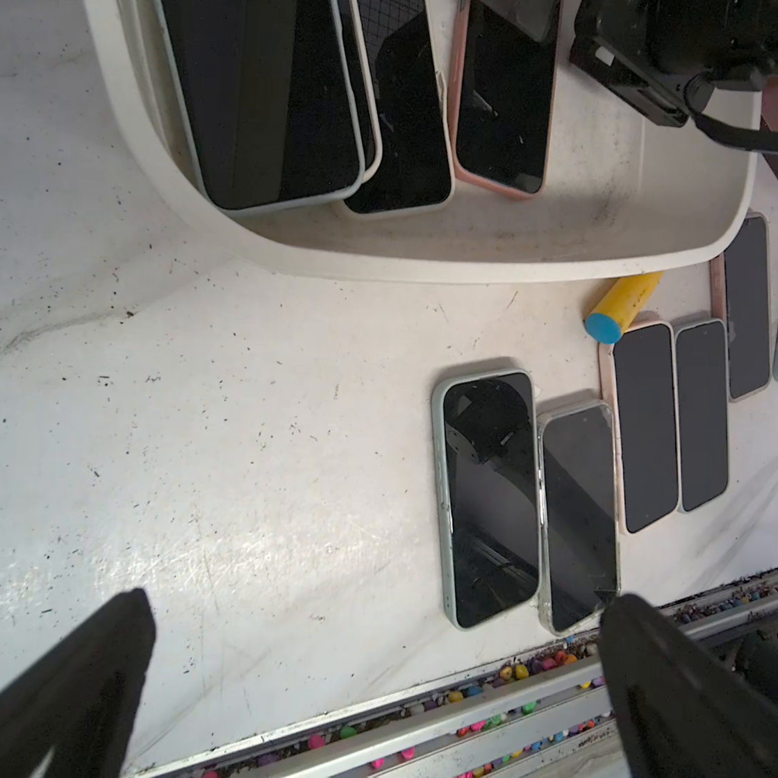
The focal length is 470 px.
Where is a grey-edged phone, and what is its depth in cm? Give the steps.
Position in the image: (701, 342)
Opposite edges: (700, 323), (703, 504)
Span in the image = √((703 − 700)² + (504 − 323)²) = 181 px
Physical span ≈ 14.9 cm
Depth = focal length × physical span ÷ span in the image = 470 × 14.9 ÷ 181 = 38.7 cm
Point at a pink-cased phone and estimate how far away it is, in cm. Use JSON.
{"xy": [465, 174], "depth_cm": 27.6}
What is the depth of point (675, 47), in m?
0.21
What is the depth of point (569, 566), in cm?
33.7
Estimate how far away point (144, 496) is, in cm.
21.8
